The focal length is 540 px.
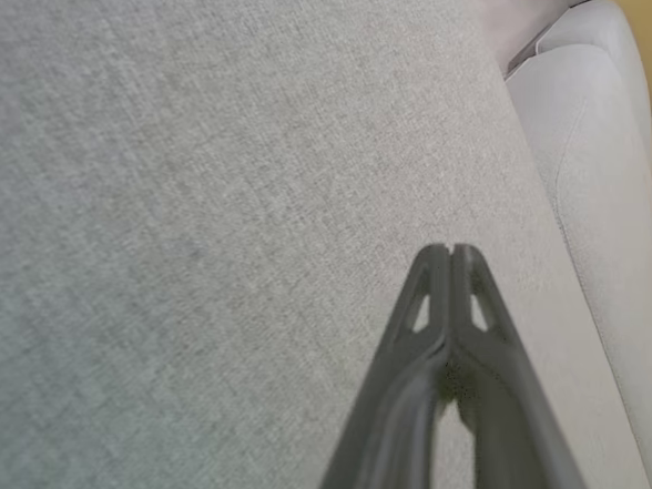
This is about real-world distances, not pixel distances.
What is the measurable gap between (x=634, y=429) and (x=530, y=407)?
763 mm

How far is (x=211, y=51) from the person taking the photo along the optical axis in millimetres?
156

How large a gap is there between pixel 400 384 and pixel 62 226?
3.26 inches

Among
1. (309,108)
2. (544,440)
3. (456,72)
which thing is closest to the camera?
(544,440)

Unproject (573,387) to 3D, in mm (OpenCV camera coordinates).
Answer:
(150, 89, 312)

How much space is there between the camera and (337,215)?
7.07 inches

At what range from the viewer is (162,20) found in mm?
147

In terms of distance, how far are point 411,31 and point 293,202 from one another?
0.428 feet

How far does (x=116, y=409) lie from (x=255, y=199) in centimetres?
6.2

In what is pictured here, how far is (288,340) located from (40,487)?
0.06m

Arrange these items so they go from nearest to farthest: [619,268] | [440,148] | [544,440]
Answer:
[544,440]
[440,148]
[619,268]

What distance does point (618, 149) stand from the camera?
0.91 metres

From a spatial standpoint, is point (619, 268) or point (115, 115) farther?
point (619, 268)

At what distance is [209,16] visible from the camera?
0.16m

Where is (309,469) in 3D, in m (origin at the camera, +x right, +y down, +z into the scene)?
(-0.004, 0.061, 0.154)

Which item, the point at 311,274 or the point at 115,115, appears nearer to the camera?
the point at 115,115

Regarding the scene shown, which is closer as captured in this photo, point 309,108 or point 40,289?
point 40,289

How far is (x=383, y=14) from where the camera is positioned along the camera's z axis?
0.23 metres

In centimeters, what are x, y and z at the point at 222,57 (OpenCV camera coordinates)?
(-2.8, -5.2, 15.8)

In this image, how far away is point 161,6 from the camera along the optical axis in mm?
147

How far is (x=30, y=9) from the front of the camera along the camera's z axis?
4.89 inches

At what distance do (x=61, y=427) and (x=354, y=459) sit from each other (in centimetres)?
7.5

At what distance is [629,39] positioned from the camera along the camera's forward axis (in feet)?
6.38
